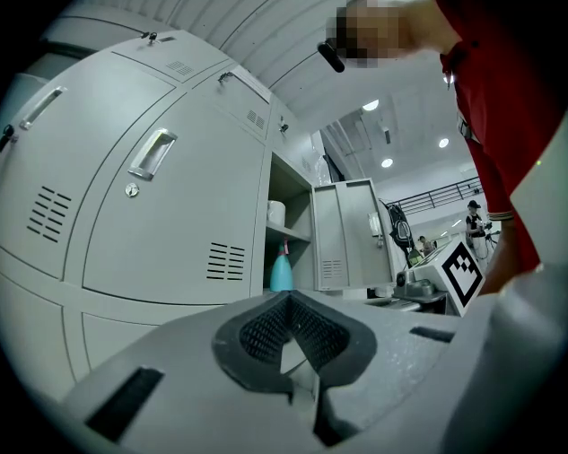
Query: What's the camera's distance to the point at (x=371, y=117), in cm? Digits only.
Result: 306.3
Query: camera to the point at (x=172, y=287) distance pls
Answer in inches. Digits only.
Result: 6.0
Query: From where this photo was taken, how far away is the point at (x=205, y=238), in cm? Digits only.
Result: 20.7
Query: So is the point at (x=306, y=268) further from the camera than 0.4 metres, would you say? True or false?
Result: true
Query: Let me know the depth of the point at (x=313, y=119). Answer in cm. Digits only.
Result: 134.9
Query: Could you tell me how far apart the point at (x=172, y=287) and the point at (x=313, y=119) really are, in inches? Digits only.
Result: 74.4
